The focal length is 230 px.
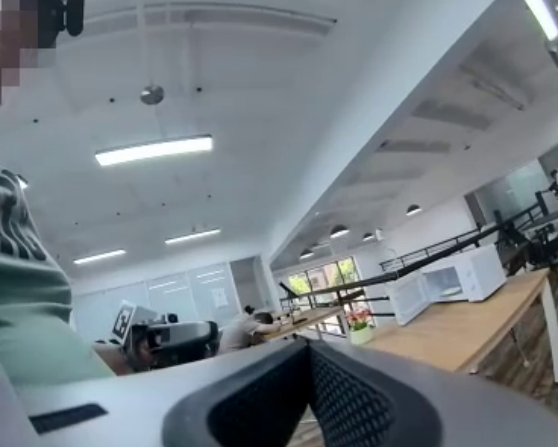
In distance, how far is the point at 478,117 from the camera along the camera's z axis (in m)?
4.00

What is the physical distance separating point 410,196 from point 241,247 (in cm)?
587.1

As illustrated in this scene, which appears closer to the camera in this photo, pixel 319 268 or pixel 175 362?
pixel 175 362

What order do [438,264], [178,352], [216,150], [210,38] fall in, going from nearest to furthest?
[178,352] → [438,264] → [210,38] → [216,150]

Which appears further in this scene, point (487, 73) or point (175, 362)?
point (487, 73)

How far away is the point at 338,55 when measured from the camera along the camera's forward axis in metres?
1.96

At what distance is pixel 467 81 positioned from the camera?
275.2cm

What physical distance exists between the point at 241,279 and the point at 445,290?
533.8cm

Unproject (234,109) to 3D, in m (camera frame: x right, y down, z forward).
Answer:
(-0.649, -1.581, 3.061)

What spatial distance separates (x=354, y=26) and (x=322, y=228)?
18.507ft

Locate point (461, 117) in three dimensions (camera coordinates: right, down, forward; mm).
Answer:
(4016, -2480, 3963)

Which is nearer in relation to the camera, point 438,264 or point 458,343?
point 458,343

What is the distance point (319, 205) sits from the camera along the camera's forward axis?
314.8 centimetres

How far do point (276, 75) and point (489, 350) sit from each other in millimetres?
3220

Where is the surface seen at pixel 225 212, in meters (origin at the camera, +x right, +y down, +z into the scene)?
(-1.475, -0.293, 6.300)

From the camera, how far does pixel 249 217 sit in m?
6.47

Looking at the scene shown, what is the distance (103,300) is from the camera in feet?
16.46

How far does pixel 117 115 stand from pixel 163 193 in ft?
7.32

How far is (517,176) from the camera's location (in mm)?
4062

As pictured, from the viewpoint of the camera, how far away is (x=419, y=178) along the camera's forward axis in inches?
273.32

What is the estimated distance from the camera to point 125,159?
2.17 m

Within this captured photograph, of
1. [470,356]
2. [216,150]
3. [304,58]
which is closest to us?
[470,356]

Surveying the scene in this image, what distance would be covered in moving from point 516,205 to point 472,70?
4.18 meters
